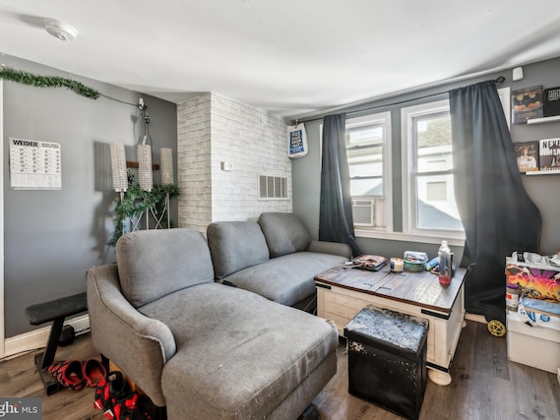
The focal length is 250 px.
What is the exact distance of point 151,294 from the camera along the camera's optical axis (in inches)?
67.6

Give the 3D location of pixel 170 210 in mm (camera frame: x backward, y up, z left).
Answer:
(-3139, 1, 1354)

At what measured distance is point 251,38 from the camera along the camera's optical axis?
183cm

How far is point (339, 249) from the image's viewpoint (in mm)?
3052

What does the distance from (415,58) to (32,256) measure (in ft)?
12.1

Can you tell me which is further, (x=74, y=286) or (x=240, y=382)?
(x=74, y=286)

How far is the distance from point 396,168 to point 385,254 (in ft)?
3.41

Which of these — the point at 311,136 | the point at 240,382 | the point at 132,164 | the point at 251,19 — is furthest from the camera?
the point at 311,136

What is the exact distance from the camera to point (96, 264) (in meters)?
2.56

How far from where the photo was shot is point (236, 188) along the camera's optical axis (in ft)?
10.1

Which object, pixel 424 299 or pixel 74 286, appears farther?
pixel 74 286

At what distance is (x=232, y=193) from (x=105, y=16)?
72.2 inches

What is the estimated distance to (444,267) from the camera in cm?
196

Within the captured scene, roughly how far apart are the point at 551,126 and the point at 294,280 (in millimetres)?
2606

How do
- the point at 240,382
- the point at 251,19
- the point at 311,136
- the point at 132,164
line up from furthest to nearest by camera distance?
the point at 311,136 > the point at 132,164 > the point at 251,19 > the point at 240,382

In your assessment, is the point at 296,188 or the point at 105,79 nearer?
the point at 105,79

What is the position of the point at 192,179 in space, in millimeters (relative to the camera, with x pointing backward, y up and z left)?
(-2994, 365, 1038)

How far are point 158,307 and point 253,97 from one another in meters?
2.43

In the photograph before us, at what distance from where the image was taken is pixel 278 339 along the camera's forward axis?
50.1 inches

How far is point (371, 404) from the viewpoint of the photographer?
4.75 feet

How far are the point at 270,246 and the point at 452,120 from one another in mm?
2367

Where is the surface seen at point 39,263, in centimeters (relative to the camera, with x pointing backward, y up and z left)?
(-222, -46, 207)

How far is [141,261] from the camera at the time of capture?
5.62 feet
